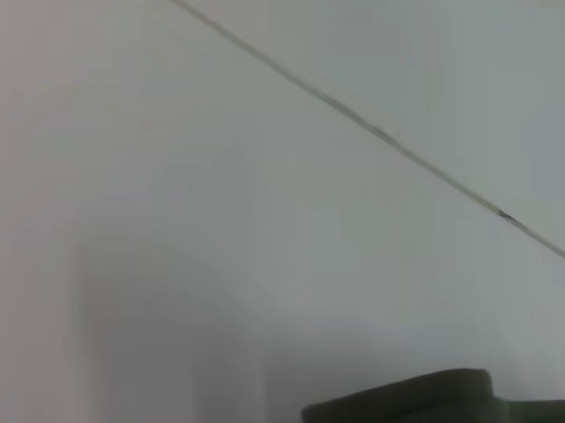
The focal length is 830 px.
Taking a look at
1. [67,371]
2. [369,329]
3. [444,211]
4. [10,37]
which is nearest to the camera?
[67,371]

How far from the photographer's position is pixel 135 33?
0.266 m

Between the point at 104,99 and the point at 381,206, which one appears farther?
the point at 381,206

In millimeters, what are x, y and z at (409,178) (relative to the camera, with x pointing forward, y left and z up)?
(361, -55, 14)

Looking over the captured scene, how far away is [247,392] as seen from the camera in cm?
22.3

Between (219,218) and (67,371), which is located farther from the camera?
(219,218)

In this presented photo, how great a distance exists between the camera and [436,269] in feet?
1.116

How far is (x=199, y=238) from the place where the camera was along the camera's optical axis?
0.788ft

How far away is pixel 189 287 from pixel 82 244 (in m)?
0.034

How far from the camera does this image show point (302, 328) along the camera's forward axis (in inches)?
10.05

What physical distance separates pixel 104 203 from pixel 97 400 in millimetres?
55

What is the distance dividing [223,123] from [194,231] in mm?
53

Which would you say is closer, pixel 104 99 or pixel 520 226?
pixel 104 99

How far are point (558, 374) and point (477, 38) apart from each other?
9.13 inches

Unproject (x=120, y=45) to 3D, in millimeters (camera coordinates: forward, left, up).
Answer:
(257, 49, 51)

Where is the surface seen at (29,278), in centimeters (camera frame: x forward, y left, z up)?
(19.2, 5.8, -1.5)

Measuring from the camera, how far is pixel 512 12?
2.038 feet

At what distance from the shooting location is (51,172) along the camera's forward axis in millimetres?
211

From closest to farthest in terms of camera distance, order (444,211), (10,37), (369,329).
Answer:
(10,37)
(369,329)
(444,211)

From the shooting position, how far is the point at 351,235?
0.303 meters

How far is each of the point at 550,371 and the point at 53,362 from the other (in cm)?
26.6

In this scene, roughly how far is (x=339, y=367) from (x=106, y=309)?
0.087m

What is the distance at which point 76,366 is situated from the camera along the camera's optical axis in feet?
0.621
